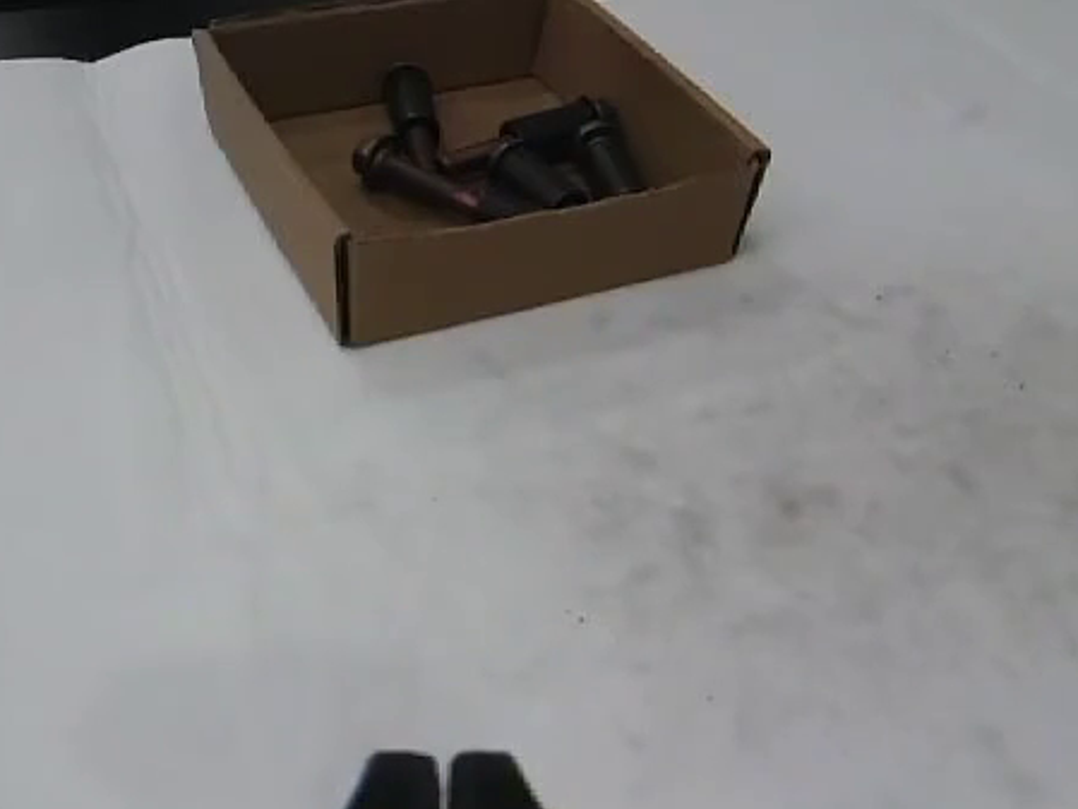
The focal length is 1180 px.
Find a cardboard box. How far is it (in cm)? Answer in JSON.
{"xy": [392, 270], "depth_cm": 36.0}
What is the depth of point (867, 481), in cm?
34.3
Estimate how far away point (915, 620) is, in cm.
30.7
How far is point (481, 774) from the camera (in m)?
0.109
